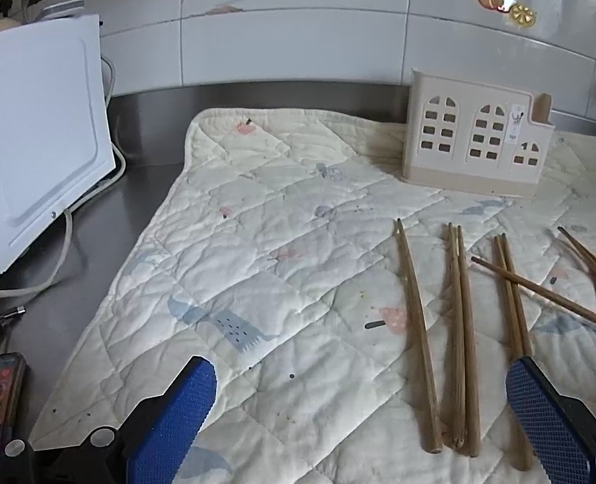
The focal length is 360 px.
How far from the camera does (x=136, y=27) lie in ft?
1.498

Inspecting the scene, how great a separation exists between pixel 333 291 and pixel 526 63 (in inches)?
18.39

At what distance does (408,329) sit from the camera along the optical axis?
9.07 inches

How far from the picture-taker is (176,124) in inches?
20.64

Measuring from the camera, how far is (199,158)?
0.505 metres

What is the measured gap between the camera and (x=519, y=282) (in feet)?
0.841

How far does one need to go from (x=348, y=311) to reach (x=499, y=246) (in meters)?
0.169

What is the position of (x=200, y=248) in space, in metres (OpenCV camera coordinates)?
(-0.090, 0.005, 0.323)

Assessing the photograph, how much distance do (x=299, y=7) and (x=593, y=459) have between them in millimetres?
541

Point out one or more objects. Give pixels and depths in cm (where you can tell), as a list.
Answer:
- white microwave (0,143)
- quilted cream mat (264,289): 27.2 cm
- cream house-shaped utensil holder (476,143): 38.8 cm

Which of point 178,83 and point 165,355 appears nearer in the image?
point 165,355

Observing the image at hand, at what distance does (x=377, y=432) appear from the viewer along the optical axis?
0.169 metres

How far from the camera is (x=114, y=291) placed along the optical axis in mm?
275

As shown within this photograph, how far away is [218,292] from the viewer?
0.271m

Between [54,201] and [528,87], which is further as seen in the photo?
[528,87]

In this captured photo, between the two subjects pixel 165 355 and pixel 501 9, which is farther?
pixel 501 9

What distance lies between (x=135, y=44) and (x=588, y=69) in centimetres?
72.8

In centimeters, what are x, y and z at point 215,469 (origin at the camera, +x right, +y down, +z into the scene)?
(-4.7, 11.3, 15.4)
